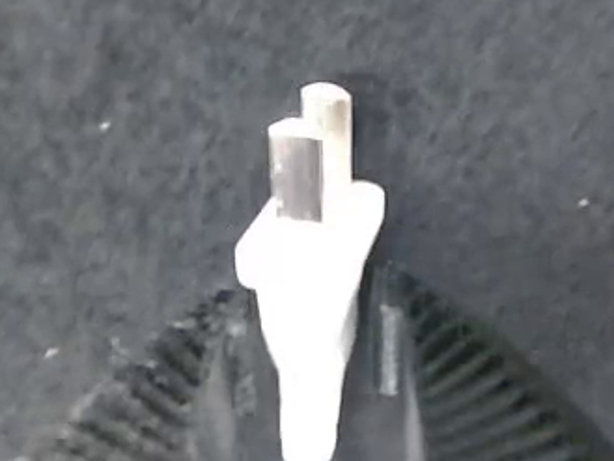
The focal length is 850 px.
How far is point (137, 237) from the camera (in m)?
0.12
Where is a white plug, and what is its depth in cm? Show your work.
Pixel: (312, 219)
Opposite edges: (236, 262), (357, 287)
Size in the image = √((357 − 236)² + (287 − 262)²) = 124 px
Actual size ≈ 1.6 cm
Depth = focal length × actual size ÷ size in the image = 850 × 1.6 ÷ 124 = 11.0 cm
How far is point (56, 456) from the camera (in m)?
0.09
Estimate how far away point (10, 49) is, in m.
0.11
